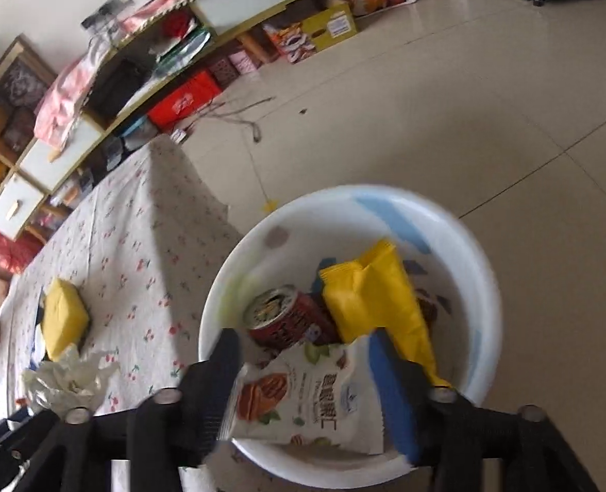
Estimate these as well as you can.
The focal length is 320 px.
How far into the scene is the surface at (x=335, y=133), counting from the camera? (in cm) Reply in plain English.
It's 71.0 cm away.
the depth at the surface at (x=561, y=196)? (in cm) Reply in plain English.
Approximately 42.3 cm.
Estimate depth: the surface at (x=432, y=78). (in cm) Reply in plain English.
About 68.2 cm from the camera.
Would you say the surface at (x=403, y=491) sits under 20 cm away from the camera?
Nope
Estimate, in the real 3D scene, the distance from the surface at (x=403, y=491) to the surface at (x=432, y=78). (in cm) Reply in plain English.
Somewhere around 87.1 cm.
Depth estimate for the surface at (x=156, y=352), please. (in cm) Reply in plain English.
I'd say 20.9 cm.
